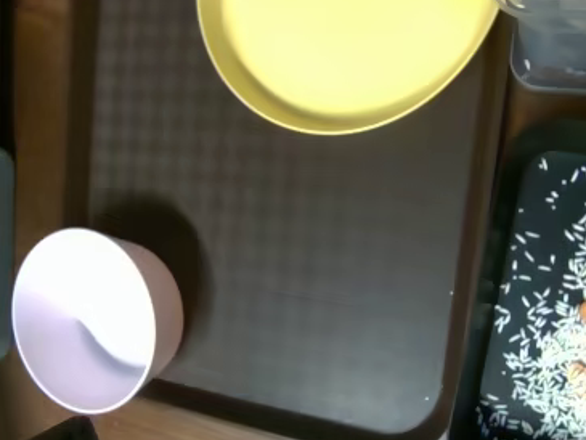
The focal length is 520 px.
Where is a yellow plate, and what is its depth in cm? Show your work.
Location: (336, 53)
Edge pixels: (212, 58), (469, 58)
Span in the image = 469 − 212 = 257 px
True span ≈ 15.4 cm
Depth = focal length × true span ÷ span in the image = 520 × 15.4 ÷ 257 = 31.2 cm
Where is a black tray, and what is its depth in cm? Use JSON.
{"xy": [313, 232], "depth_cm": 32.3}
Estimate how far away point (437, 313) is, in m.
0.30
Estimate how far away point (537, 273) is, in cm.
28.2
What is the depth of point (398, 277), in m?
0.31
